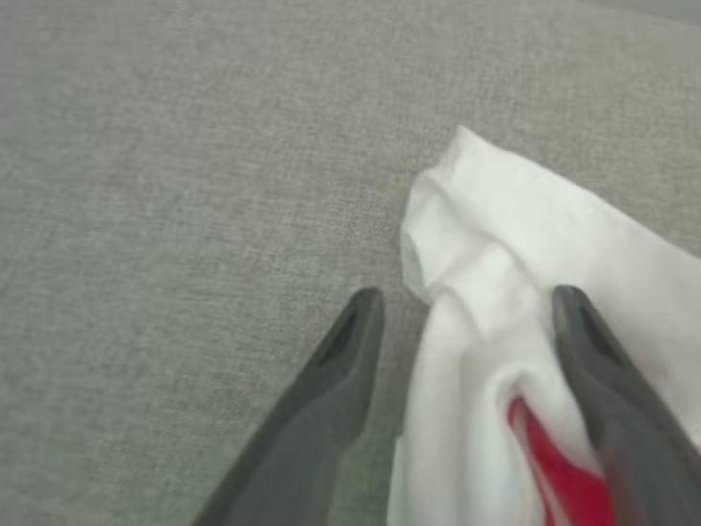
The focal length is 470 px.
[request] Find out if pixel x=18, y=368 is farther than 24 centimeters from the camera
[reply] No
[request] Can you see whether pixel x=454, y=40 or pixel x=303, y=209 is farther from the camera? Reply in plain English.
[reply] Pixel x=454, y=40 is more distant.
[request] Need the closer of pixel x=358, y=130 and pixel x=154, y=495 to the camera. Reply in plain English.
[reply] Pixel x=154, y=495 is closer to the camera.
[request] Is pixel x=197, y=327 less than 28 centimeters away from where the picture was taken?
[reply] Yes
